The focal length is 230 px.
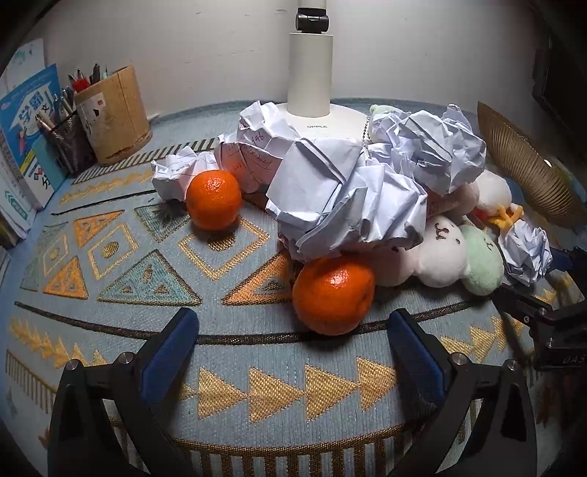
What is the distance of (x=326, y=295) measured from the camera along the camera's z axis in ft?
0.36

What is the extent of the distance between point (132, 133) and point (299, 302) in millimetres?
390

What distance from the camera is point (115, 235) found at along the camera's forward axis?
0.19 meters

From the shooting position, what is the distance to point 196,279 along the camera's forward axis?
0.545ft

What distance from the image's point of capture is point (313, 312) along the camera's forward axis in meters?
0.11

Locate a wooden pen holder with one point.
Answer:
(114, 114)

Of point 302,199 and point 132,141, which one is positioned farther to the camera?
point 132,141

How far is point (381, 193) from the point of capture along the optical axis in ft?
0.34

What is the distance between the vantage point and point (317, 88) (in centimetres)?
26.6

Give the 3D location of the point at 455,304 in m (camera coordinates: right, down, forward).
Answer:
(0.136, 0.050, 0.150)

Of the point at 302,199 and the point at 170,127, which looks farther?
the point at 170,127

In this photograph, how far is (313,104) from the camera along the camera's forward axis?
0.28 metres

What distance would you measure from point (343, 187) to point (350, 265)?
0.133 ft

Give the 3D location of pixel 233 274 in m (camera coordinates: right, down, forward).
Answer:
(-0.046, 0.023, 0.169)

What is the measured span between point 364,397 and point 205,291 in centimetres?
13.5

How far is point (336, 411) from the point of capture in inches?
4.33

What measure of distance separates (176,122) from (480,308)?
54.5cm
